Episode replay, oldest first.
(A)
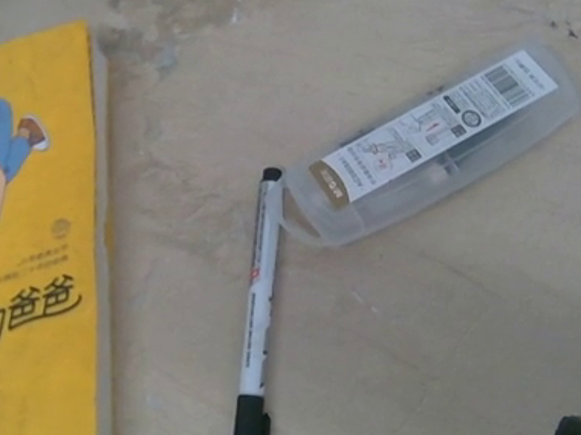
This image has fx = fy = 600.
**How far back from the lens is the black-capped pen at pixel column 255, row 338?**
24.8 cm

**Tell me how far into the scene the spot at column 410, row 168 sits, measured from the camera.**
25.7 cm

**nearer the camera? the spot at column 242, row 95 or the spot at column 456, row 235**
The spot at column 456, row 235

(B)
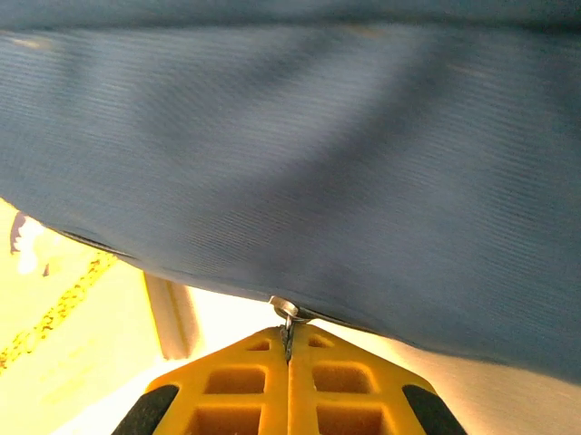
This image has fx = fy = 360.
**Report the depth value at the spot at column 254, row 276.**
8.6 cm

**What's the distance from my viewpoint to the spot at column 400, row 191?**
6.3 cm

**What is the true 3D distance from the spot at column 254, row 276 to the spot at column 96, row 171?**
4.2 cm

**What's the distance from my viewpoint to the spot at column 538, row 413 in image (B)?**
11.6 cm

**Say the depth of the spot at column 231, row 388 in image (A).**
24.6 cm

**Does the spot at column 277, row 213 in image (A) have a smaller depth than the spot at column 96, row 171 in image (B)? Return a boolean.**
False

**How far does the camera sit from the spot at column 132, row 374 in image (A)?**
25.2 cm

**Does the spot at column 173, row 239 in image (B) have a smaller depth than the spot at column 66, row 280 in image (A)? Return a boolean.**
True

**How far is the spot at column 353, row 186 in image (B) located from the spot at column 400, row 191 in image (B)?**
0.8 cm

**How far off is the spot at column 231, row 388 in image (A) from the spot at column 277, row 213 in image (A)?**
7.9 cm

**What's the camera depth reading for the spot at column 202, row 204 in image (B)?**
7.3 cm

